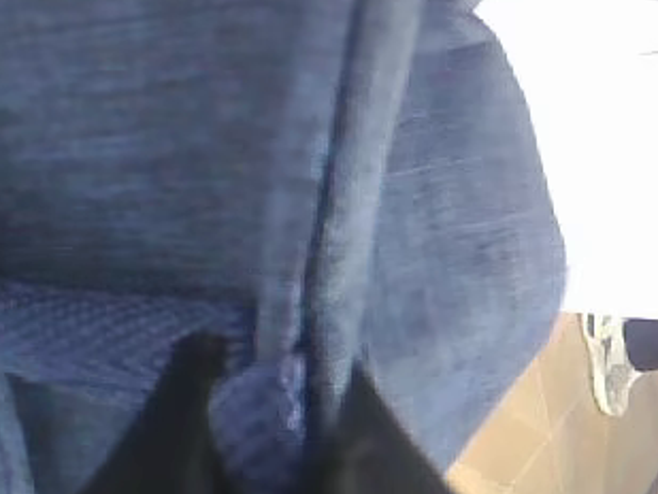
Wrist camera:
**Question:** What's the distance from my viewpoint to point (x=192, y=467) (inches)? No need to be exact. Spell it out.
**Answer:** four inches

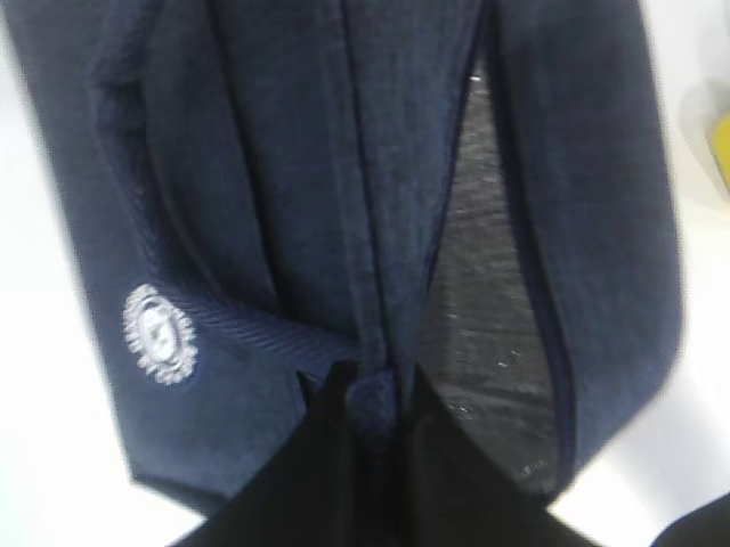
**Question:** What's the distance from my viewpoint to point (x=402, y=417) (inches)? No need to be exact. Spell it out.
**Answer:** four inches

